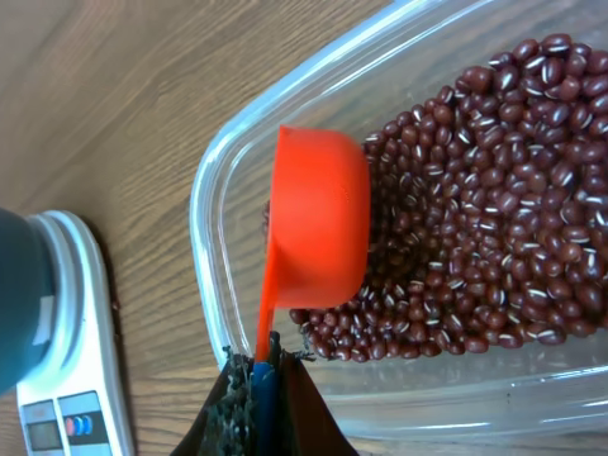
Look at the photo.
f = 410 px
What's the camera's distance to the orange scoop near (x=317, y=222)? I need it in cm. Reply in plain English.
Maybe 11.3 centimeters.
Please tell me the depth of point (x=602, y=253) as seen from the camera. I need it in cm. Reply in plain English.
Somewhere near 11.7 centimeters.
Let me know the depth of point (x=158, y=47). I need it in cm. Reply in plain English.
31.1 centimeters, roughly.
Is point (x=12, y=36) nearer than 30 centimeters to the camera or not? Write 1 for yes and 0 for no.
0
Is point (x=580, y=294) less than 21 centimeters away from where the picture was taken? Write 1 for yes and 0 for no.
1
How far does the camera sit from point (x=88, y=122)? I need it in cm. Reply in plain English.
About 36.9 centimeters.
